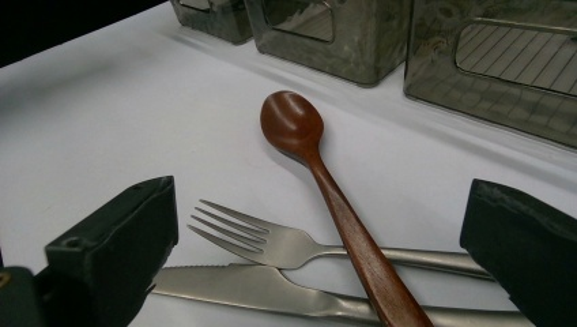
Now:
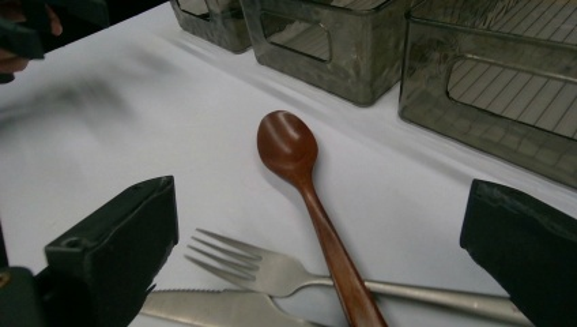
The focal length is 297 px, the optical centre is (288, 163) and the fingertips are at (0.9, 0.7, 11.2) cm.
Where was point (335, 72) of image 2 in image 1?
[338, 54]
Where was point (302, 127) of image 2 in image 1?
[307, 105]
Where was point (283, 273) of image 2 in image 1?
[292, 246]
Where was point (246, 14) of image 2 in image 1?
[247, 1]
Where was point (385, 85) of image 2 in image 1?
[389, 65]
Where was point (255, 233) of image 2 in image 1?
[260, 209]
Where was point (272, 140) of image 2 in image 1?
[276, 118]
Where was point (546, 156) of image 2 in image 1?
[561, 121]
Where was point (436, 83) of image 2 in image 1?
[443, 55]
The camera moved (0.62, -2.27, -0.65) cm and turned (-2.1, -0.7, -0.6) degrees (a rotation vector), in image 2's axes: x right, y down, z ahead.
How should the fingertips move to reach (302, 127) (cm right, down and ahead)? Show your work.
Match in image 1: (307, 105)
Lens distortion: small
Corrected for the turn = (307, 105) rotated by (2.1, 0.7, 0.6) degrees = (311, 94)
Shift in y = 94 - 127 = -33 px
Pixels from centre = 94 - 163 = -69 px
Depth = (focal length * move down - pixels from centre * move ahead) / shift = (297 * (-2.27) - (-69) * (-0.65)) / (-33) = (-674.19 - 44.85) / (-33) = -719.04 / (-33) = 21.8 cm
Right of the camera = (x - centre x) * depth / focal length = (302 - 288) * 21.8 / 297 = 1.0 cm
Down from the camera = (y - centre y) * depth / focal length = (127 - 163) * 21.8 / 297 = -2.6 cm
Offset = (right, down, depth) - fingertips = (1.0, -2.6, 21.8) - (0.9, 0.7, 11.2) = (0.1, -3.3, 10.6) cm
Would the fingertips close on that exact spot? no
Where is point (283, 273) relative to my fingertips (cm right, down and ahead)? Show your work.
Match in image 1: (292, 246)
Lens distortion: small
Corrected for the turn = (292, 246) rotated by (2.1, 0.7, 0.6) degrees = (295, 234)
Shift in y = 234 - 273 = -39 px
Pixels from centre = 234 - 163 = 71 px
Depth = (focal length * move down - pixels from centre * move ahead) / shift = (297 * (-2.27) - 71 * (-0.65)) / (-39) = (-674.19 - (-46.15)) / (-39) = -628.04 / (-39) = 16.1 cm
Right of the camera = (x - centre x) * depth / focal length = (283 - 288) * 16.1 / 297 = -0.3 cm
Down from the camera = (y - centre y) * depth / focal length = (273 - 163) * 16.1 / 297 = 6.0 cm
Offset = (right, down, depth) - fingertips = (-0.3, 6.0, 16.1) - (0.9, 0.7, 11.2) = (-1.2, 5.3, 4.9) cm
Would the fingertips close on that exact spot? no
